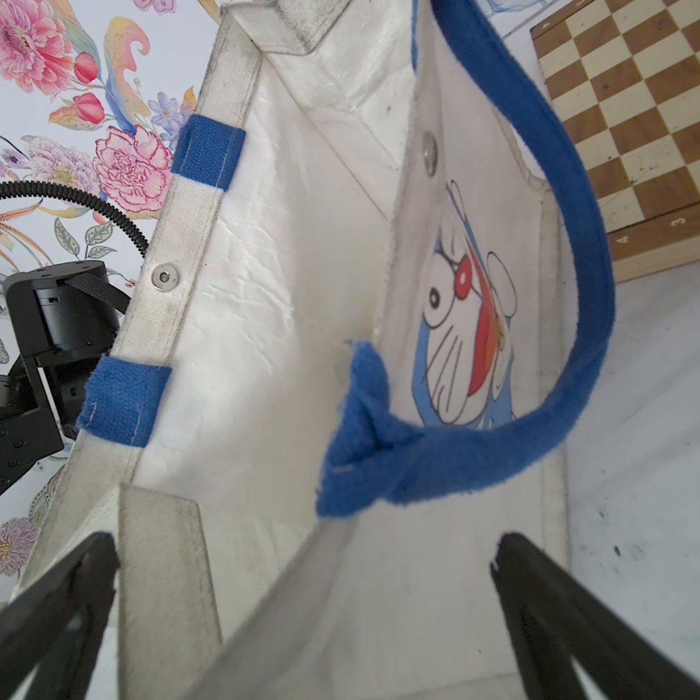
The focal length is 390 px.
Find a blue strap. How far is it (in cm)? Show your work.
Location: (123, 385)
Opposite edges: (86, 386), (157, 409)
Span in the image = sqrt((157 - 86)**2 + (409 - 386)**2) = 75 px
Real span ~ 3.6 cm
Distance = focal length * real span / span in the image = 390 * 3.6 / 75 = 18.7 cm
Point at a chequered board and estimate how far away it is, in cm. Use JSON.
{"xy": [687, 112], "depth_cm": 24.0}
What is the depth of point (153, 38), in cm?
46.3
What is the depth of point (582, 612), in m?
0.069
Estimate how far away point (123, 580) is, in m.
0.112
